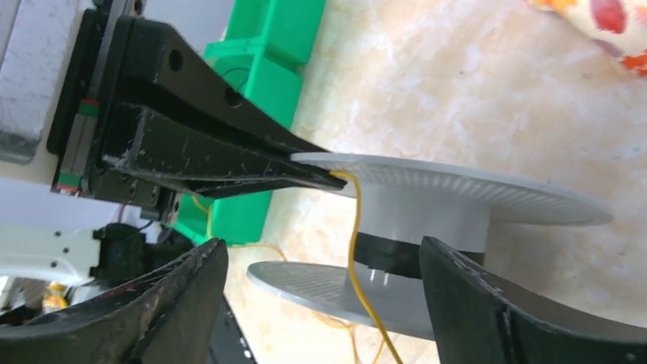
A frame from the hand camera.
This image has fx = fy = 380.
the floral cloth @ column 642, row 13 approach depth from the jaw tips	15.4 centimeters
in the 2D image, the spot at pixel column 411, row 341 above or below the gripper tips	below
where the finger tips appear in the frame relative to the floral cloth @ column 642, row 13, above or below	below
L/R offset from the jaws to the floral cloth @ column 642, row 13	right: 19.5 centimeters
